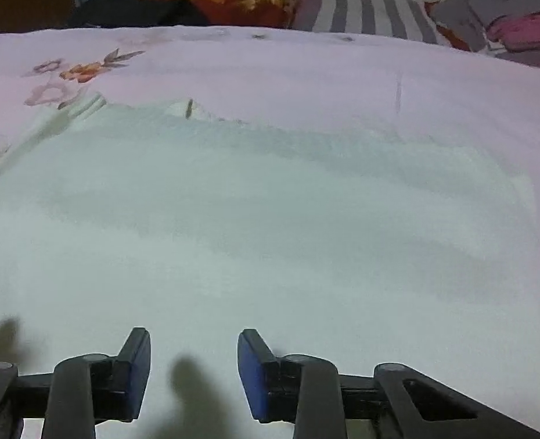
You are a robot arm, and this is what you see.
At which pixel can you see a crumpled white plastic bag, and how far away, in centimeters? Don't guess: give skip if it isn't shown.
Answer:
skip
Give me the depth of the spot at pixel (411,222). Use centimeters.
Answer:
25.8
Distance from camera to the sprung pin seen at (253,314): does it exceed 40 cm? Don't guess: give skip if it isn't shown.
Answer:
skip
